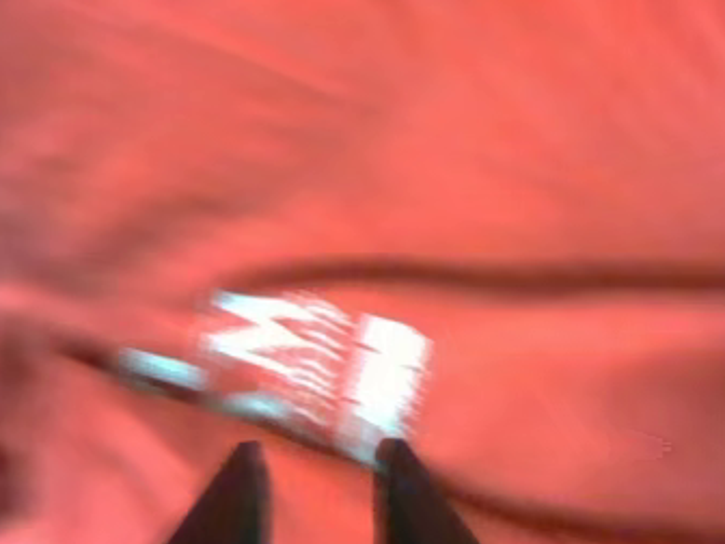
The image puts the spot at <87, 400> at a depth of 8.4 inches.
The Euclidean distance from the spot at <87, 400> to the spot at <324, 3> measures 6.3 inches.
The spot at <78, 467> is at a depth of 8.2 inches.
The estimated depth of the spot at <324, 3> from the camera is 9.9 inches.
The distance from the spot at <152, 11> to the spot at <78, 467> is 6.0 inches.
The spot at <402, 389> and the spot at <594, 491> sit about 2.7 inches from each other.
